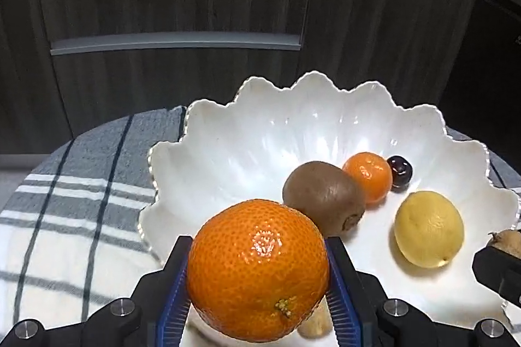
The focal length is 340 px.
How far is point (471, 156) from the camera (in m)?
0.260
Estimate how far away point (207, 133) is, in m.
0.272
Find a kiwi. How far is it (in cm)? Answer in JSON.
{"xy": [318, 188], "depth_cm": 23.2}
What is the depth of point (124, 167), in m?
0.305
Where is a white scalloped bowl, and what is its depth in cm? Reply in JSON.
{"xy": [236, 151], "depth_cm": 28.9}
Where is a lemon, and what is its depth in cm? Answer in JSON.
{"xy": [430, 232], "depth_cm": 20.9}
